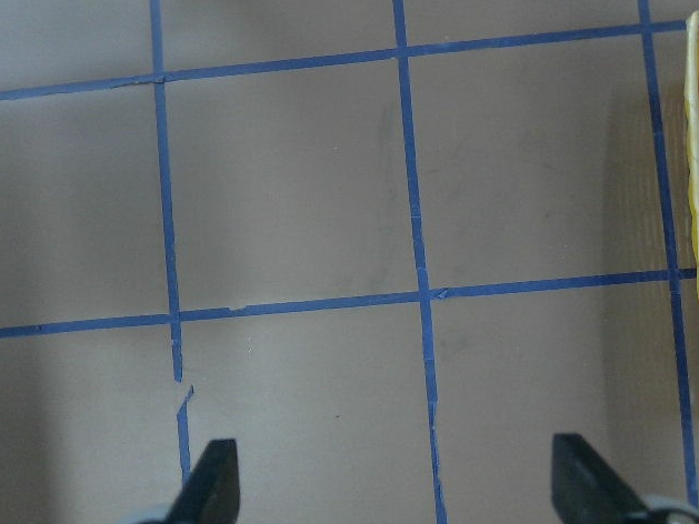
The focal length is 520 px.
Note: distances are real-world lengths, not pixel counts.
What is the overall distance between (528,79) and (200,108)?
32.0 cm

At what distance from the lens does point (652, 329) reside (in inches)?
19.06

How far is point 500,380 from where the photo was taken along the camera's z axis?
0.489 metres

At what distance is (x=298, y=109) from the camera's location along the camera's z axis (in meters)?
0.505

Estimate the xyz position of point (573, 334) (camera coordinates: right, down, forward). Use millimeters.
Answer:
(213, 69, 487)

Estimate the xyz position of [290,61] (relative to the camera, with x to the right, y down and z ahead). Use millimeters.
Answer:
(-58, -196, 506)

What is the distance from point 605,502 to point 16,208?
569mm

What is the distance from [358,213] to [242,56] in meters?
0.193

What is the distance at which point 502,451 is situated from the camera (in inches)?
19.15

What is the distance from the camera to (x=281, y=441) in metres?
0.496

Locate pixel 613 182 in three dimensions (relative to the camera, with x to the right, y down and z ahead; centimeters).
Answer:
(25.2, -7.6, 49.0)

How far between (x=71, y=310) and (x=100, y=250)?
0.066m

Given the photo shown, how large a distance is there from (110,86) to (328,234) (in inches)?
10.37

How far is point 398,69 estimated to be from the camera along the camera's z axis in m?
0.502

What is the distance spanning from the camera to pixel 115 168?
0.511m

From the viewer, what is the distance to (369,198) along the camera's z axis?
0.499 meters

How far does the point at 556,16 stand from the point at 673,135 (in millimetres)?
161

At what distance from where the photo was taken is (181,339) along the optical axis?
503mm
